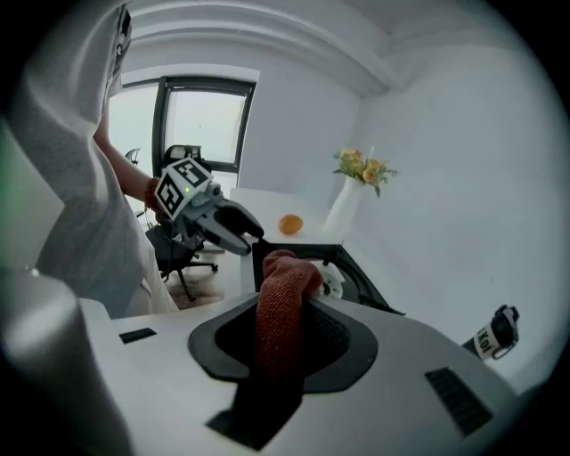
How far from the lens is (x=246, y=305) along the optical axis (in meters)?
0.082

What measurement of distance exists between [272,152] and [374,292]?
1264 mm

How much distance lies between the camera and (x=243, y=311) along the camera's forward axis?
0.241ft

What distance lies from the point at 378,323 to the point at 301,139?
1.391 meters

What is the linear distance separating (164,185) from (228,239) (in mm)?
140

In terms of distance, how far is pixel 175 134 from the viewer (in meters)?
1.017

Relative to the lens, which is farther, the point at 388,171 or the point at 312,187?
the point at 312,187

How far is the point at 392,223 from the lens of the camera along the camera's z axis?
2.701ft

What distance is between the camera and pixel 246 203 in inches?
24.03

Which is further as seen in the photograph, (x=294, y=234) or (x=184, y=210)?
(x=294, y=234)

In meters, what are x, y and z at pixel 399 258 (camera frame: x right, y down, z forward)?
(0.799, 0.223, 0.752)

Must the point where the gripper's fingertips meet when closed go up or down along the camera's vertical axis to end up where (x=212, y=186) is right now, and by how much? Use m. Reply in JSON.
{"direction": "up", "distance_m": 0.122}

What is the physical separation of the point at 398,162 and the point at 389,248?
643mm

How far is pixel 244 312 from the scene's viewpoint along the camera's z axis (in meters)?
0.074

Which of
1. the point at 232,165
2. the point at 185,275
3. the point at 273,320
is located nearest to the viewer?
the point at 273,320

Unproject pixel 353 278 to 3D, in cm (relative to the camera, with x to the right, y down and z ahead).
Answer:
(13.1, 9.8, 23.0)

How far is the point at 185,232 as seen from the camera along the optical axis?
0.193 meters

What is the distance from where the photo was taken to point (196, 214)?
191 mm

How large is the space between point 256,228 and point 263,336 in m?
0.206

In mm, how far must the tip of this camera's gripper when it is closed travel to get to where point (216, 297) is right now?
1283

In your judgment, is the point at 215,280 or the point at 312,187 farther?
the point at 312,187

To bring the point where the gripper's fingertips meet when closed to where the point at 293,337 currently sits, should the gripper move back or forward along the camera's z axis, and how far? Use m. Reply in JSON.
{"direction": "back", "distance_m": 0.034}

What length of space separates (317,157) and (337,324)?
4.776ft

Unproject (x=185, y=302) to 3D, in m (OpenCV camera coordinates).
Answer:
(-0.865, 0.667, 0.934)

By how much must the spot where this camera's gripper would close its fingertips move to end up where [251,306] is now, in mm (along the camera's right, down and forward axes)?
(-15, 1, -26)

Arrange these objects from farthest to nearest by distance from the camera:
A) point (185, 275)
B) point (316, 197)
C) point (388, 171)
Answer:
1. point (316, 197)
2. point (185, 275)
3. point (388, 171)

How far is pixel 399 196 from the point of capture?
771 mm
